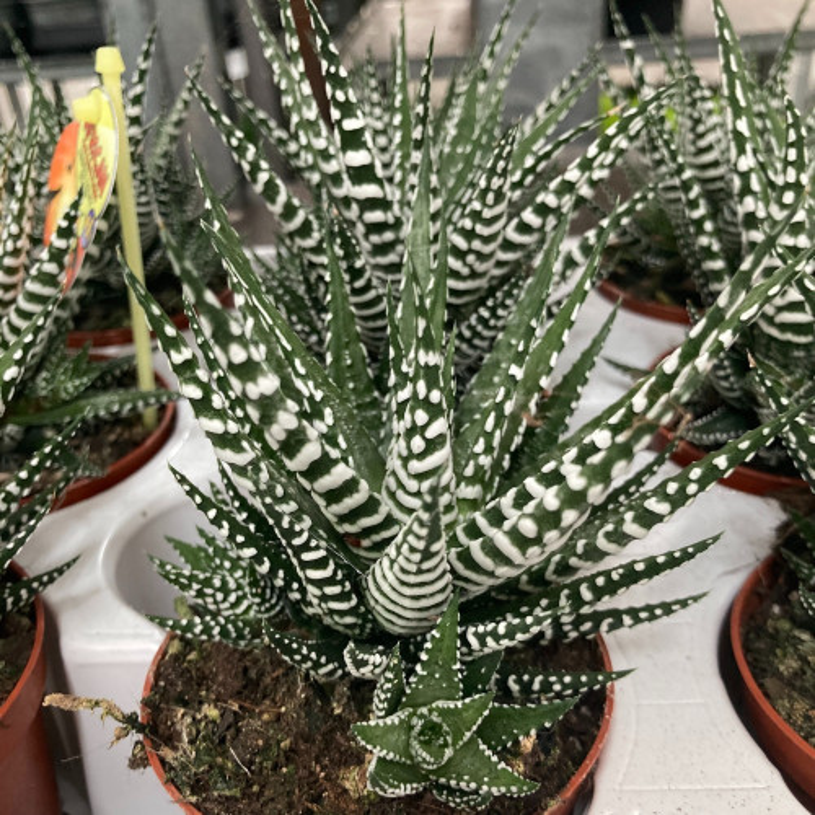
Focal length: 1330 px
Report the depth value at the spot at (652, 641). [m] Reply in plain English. Roughly 0.367 m.
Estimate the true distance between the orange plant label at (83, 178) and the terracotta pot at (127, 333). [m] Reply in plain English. Around 0.121 m, point to point.
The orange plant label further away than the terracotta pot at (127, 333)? no
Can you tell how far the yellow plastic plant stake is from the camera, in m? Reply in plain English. Depth: 0.381 m.
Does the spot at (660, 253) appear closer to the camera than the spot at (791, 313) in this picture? no
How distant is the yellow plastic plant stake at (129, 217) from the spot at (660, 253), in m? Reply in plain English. That's roughly 0.215 m.
